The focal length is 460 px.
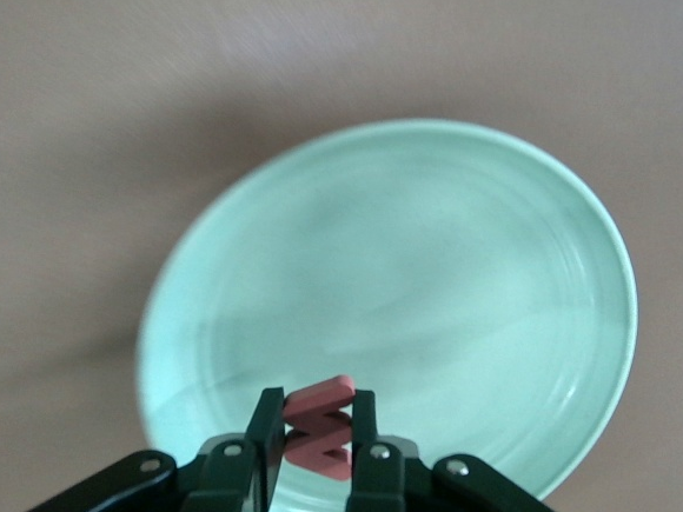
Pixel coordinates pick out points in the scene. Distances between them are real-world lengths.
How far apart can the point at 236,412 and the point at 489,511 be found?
125mm

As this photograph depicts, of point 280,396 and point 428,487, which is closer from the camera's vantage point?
point 428,487

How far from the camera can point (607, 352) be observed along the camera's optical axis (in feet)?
0.63

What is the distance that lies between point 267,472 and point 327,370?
2.67 inches

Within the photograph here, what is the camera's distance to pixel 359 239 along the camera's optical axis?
178mm

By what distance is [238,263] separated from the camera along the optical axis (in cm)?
17.1

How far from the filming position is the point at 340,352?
0.634 feet

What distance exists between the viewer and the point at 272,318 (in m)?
0.18

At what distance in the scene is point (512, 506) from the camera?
0.10 metres

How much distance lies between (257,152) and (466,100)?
81 mm

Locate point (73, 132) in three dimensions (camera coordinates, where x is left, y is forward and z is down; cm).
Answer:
(9.3, 15.9, -4.3)

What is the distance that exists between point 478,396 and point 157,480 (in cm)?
14.8

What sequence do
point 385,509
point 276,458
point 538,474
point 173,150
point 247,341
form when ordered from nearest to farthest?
point 385,509
point 276,458
point 173,150
point 247,341
point 538,474

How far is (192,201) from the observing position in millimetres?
171

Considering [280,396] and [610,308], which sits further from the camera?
[610,308]

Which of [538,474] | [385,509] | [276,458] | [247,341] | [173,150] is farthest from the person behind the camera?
[538,474]

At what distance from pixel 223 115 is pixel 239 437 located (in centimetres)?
10.8

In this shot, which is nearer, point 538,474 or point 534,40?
point 534,40

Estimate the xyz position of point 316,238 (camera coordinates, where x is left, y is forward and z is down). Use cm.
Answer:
(1.0, 17.5, -0.7)

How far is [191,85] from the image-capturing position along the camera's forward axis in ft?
0.52

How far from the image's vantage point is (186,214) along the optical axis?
0.567ft

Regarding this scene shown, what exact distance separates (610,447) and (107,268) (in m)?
0.26

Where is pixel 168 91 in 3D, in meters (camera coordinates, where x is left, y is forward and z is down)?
(0.060, 0.158, -0.057)
